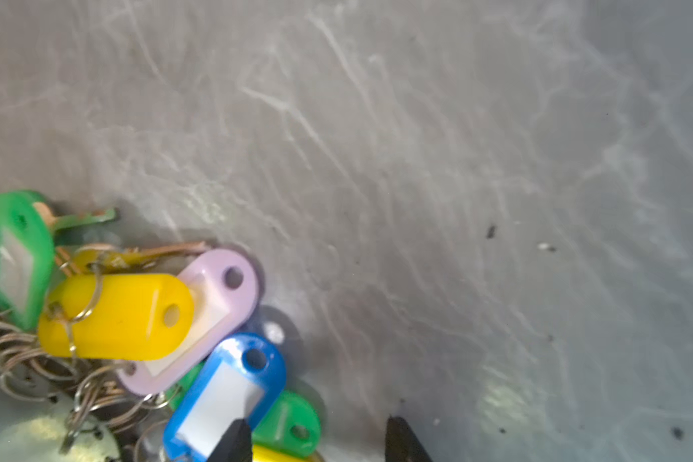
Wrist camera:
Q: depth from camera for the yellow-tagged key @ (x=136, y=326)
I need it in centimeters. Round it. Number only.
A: 9
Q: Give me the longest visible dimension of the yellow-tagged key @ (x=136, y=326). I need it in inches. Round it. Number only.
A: 2
